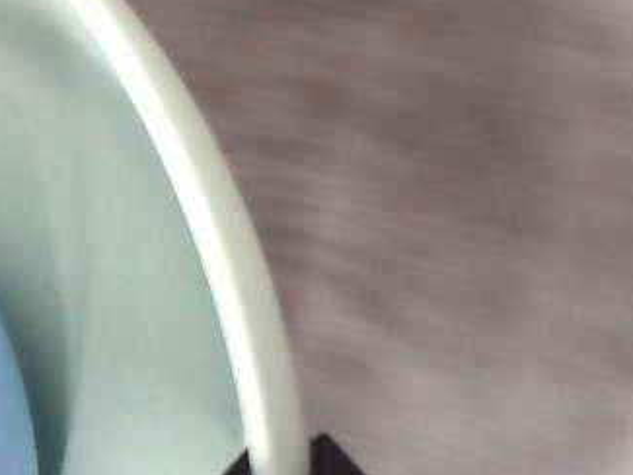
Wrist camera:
Tell me the distance between the camera and the spot at pixel <6, 106>. No need to be exact. Tell me briefly.
Answer:
About 14 centimeters.
Less than 30 centimeters from the camera: is that where the spot at pixel <511, 427> is? True or false?
Answer:
True
Which one is farther, camera-wise: the spot at pixel <326, 238> or the spot at pixel <86, 384>? Tell me briefly.
Answer:
The farther one is the spot at pixel <326, 238>.
Depth of the spot at pixel <322, 12> from the viewer? No need to be exact. Tell me briefly.
Answer:
18 centimeters from the camera.
